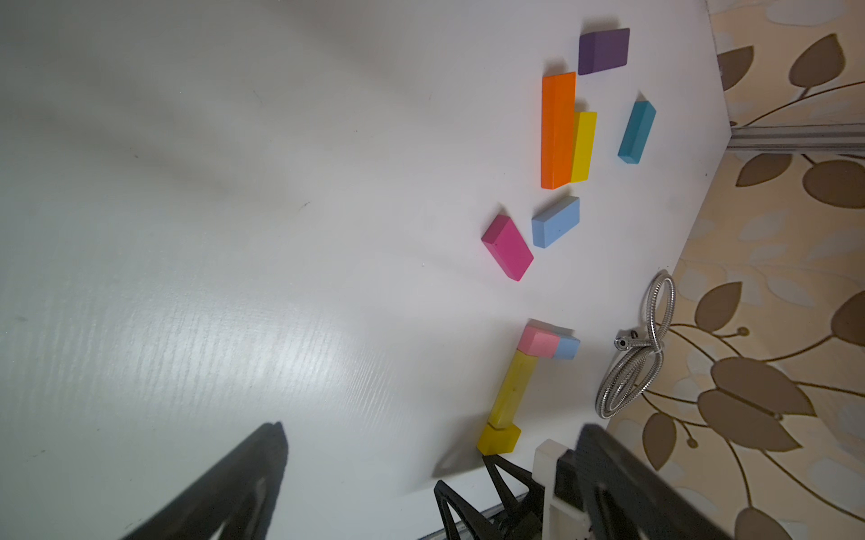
How far does the TCP still need to travel forward to reach the level of the pink block at (503,240), in millimetres? Leave out the unit. 185
remaining end effector advance to the small yellow block at (584,119), in millimetres? Leave out the unit. 248
For the hand to aim right at the blue block at (641,120), up or down according to its camera? up
